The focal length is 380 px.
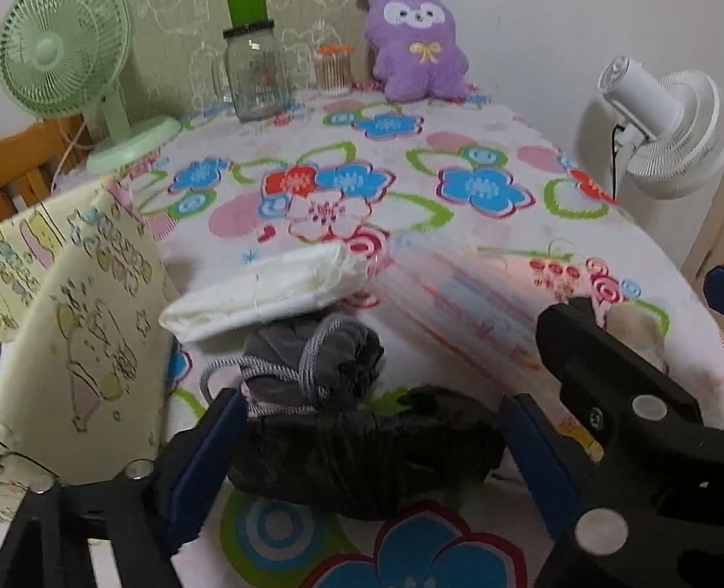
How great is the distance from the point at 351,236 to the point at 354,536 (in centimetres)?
18.9

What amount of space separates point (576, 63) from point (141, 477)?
84.4 cm

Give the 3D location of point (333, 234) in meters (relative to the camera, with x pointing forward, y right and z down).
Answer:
(0.261, -0.020, -0.041)

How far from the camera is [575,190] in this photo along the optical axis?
28.5 cm

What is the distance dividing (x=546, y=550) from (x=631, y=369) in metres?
0.102

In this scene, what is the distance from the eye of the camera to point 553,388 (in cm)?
12.9

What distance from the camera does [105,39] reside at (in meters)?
0.295

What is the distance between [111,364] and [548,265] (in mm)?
209

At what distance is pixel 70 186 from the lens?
433 millimetres

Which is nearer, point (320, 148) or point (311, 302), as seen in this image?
point (311, 302)

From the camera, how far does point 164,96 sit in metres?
0.535

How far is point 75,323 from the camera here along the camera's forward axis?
10.8cm

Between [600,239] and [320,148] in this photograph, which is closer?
[600,239]

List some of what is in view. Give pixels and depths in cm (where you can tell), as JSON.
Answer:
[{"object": "green fan", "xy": [63, 48]}, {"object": "white fan", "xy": [669, 134], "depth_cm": 45.3}]

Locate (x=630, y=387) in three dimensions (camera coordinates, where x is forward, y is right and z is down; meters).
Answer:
(0.059, 0.052, 0.019)

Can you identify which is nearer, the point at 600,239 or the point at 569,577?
the point at 569,577

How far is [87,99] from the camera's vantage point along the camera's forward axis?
0.348 m

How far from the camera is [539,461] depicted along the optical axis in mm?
71
